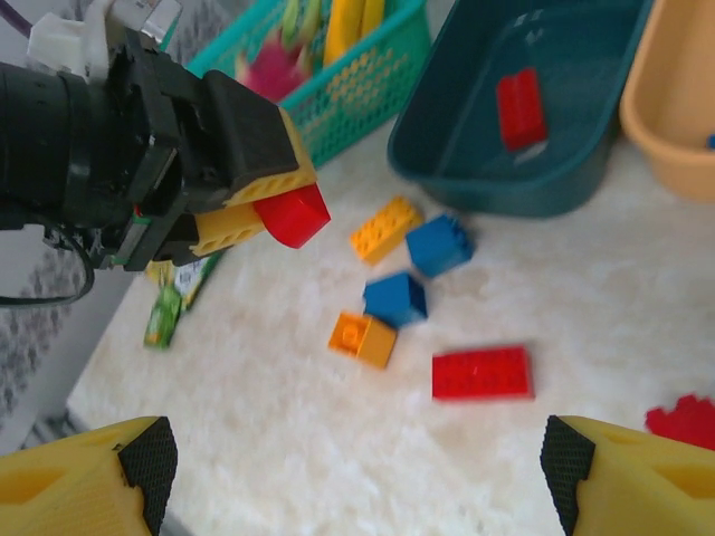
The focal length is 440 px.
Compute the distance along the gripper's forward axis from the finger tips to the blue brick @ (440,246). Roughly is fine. roughly 9 in
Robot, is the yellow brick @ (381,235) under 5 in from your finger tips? no
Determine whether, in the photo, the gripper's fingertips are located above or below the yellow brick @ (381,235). below
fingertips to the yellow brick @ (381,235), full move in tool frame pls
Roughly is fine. 1 in right, 3 in down and 12 in forward
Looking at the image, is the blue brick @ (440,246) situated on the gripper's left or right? right
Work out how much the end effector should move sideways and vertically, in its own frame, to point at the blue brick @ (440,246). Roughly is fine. 2 in right and 2 in down
